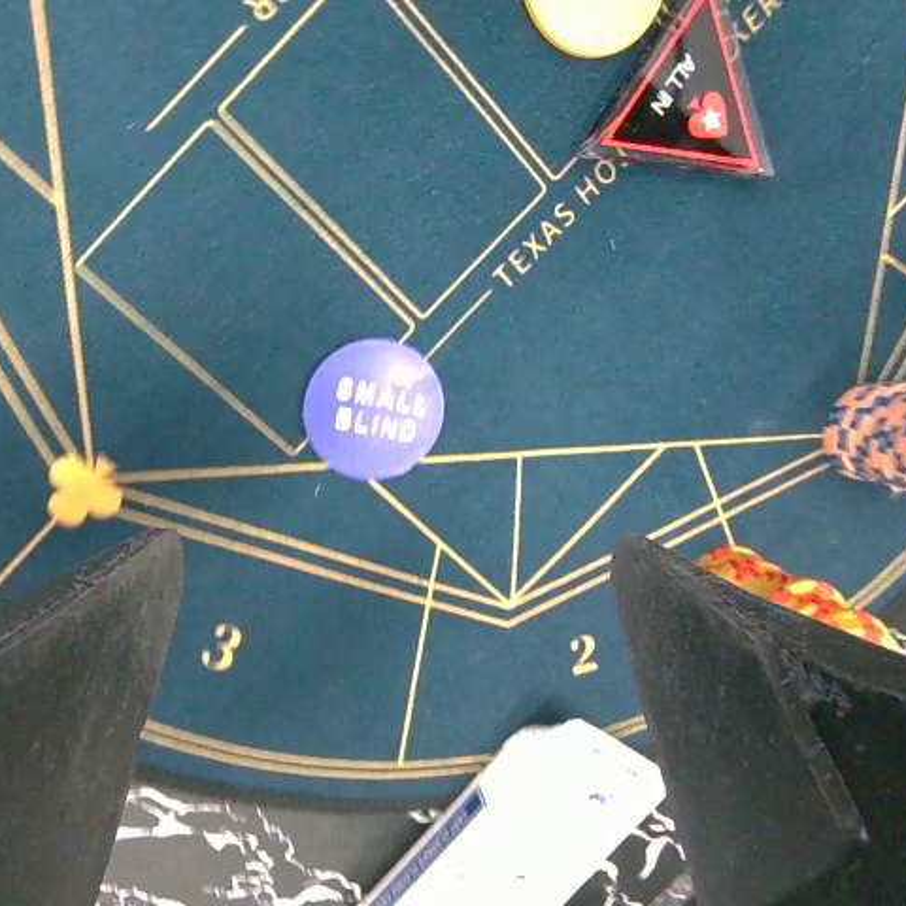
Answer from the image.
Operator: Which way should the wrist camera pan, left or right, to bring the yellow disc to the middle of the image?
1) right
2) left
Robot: 1
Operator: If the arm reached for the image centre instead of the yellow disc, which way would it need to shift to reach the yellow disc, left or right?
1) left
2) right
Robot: 2
